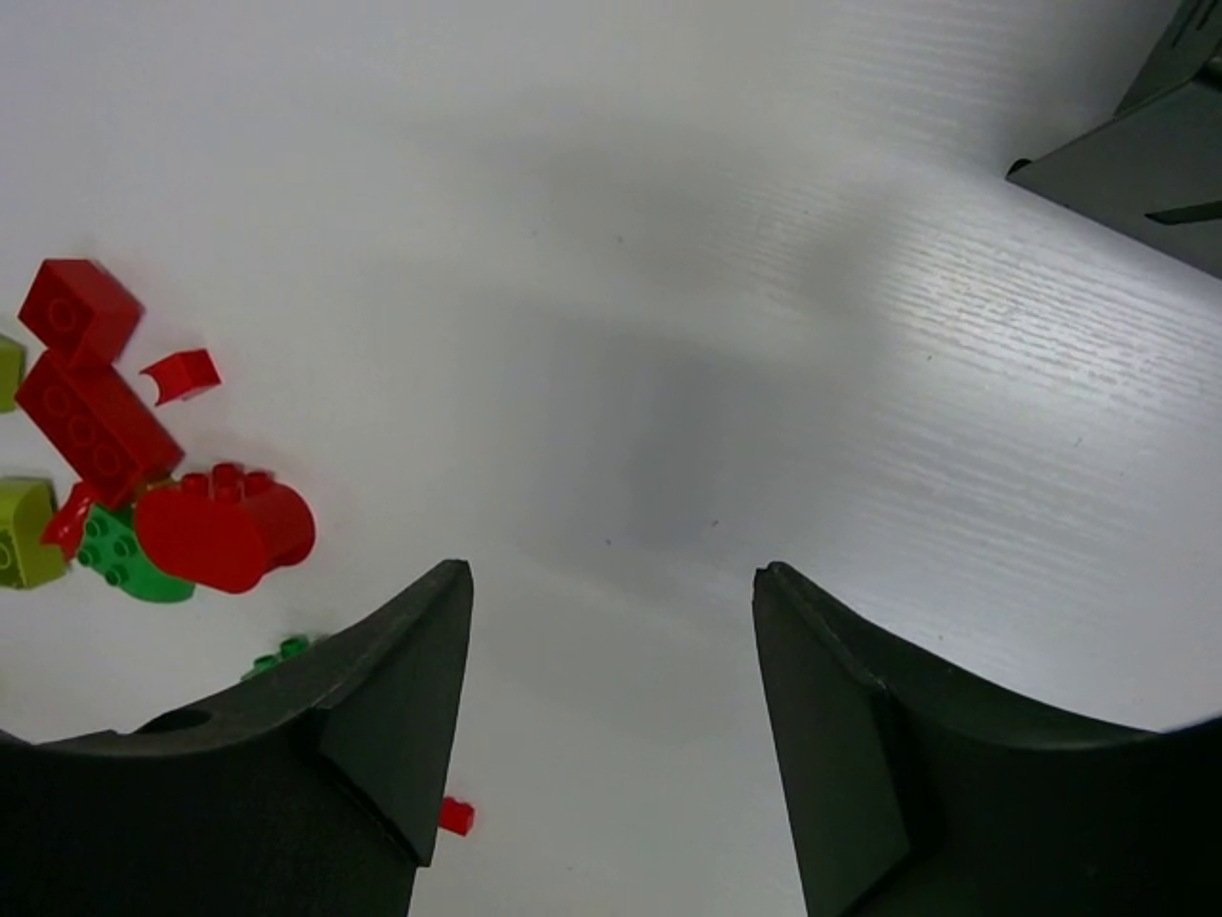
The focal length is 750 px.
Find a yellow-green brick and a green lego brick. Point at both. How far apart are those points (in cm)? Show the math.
Yellow-green brick: at (10, 352), depth: about 32.8 cm
Green lego brick: at (111, 553), depth: about 32.5 cm
Offset across the image: about 10.0 cm
Depth offset = 32.8 - 32.5 = 0.3 cm
Distance = sqrt(offset across the image^2 + depth offset^2) = sqrt(10.0^2 + 0.3^2) = 10.0 cm
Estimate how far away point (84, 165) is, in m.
0.300
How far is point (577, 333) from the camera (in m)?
0.262
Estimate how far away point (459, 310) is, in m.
0.272
